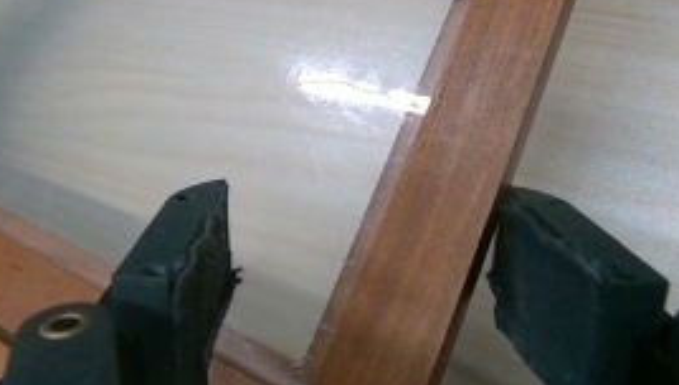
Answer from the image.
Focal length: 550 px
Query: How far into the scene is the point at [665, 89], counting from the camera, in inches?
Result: roughly 5.7 in
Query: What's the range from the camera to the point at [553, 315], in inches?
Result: roughly 3.1 in
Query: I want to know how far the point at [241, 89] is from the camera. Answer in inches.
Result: roughly 7.7 in
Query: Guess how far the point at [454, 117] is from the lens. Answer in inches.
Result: roughly 3.7 in
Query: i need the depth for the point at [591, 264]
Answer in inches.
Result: roughly 2.7 in
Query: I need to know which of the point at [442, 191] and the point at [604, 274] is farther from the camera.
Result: the point at [442, 191]
